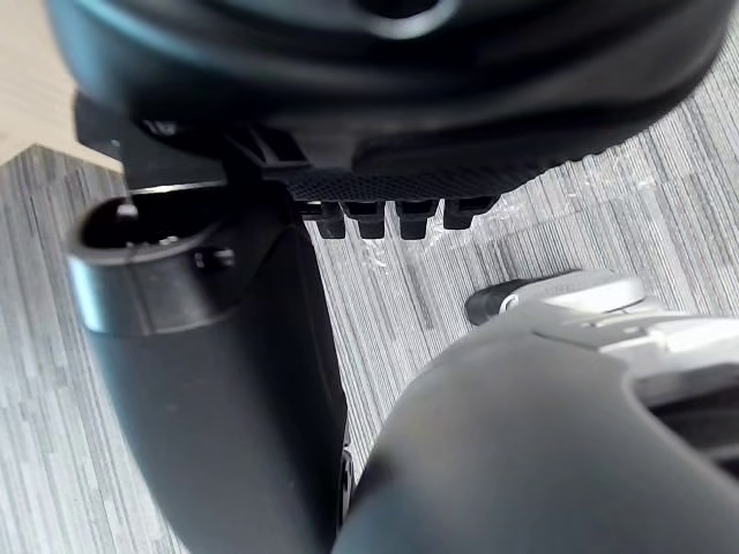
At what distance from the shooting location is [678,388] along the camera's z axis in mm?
101

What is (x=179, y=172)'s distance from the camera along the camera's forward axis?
48 mm

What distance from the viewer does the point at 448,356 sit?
0.482 feet

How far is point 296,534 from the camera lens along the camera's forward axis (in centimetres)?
6.1

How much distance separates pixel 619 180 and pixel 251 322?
627mm

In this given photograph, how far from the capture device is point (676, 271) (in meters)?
0.503

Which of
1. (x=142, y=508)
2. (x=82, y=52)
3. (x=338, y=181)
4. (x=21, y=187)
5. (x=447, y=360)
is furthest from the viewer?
(x=21, y=187)

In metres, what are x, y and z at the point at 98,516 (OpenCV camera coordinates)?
(-0.654, 0.551, 0.805)

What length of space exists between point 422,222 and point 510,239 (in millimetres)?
483

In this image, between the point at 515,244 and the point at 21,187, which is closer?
the point at 515,244

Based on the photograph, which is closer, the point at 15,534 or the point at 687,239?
the point at 687,239

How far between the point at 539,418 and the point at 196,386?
74 mm

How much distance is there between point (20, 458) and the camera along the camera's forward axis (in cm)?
88.6

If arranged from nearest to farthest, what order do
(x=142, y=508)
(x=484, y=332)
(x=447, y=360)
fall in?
1. (x=447, y=360)
2. (x=484, y=332)
3. (x=142, y=508)

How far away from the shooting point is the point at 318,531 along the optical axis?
0.064 metres

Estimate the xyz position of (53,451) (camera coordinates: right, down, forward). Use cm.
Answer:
(-80.0, 42.1, 84.8)

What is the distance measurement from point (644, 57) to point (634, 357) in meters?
0.103

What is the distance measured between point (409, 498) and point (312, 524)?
0.020 m

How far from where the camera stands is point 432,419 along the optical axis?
0.093m

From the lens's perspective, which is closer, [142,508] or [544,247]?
[544,247]

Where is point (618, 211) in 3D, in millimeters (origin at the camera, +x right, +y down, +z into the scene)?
(360, -105, 524)

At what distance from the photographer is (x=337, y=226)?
0.130m

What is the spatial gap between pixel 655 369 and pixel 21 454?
1.344 m
